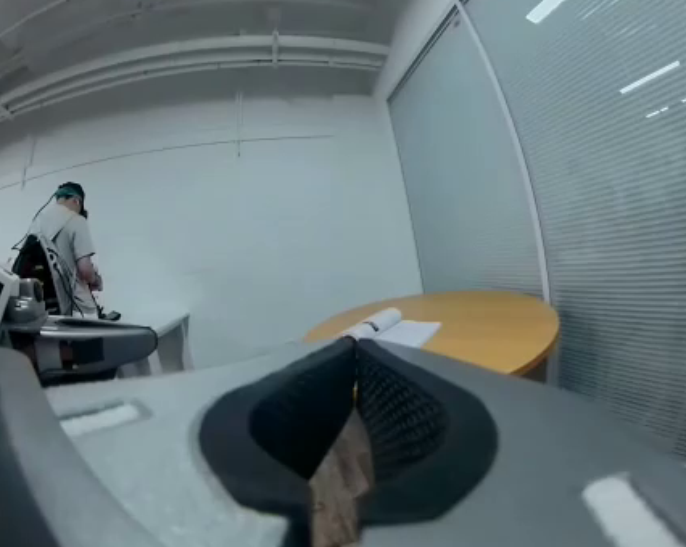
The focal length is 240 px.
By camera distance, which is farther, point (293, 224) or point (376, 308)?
point (293, 224)

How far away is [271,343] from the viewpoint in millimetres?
2000

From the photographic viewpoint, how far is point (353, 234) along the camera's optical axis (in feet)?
6.911

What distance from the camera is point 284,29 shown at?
5.461 feet

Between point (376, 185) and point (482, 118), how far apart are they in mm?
1226

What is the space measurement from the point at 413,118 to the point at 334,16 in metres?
1.626

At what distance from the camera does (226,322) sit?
6.303ft

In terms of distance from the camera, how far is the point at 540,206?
84.8cm

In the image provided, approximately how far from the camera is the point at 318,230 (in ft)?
6.724

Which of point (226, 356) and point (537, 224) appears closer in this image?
point (537, 224)

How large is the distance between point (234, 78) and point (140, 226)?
168.1cm

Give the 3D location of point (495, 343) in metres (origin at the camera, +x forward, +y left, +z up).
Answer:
(0.638, -0.432, -0.219)

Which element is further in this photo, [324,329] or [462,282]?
[462,282]

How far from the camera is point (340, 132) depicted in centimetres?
208.0

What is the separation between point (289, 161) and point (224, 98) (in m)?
0.945

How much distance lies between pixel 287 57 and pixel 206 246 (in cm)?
176.2

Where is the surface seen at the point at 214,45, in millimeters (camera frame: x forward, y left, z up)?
(1246, 1046, 1687)

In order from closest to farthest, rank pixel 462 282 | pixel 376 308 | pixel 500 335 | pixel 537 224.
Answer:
pixel 500 335, pixel 537 224, pixel 376 308, pixel 462 282

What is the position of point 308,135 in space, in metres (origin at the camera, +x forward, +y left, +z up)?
(2.020, 0.342, 1.272)

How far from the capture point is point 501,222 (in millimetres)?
1089

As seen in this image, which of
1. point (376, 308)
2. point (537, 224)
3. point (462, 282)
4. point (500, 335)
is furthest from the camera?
point (462, 282)

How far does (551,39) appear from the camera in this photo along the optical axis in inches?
18.99

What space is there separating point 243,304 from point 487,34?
2.443m
